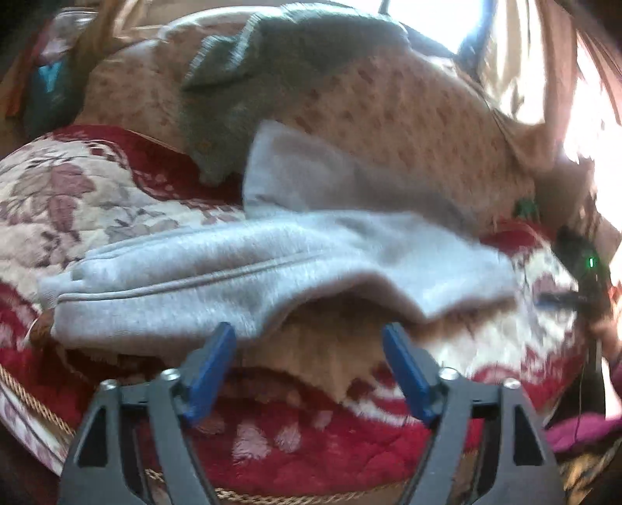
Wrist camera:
In this image, is the spot at (x=408, y=128) over 210 mm away from the camera? Answer yes or no.
Yes.
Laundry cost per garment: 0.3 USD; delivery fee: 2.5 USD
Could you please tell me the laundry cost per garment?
0.3 USD
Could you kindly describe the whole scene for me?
A light grey garment is spread across a red and cream floral cover, with a patterned backrest and a grey-green cloth draped over it behind. Two dark gripper fingers with blue tips reach in from the bottom, and bright light comes through curtained windows. At the right edge, part of a person's hand is visible near a dark device with a small green light.
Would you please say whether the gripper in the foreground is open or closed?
It is open
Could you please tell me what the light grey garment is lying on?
A red and cream floral cover
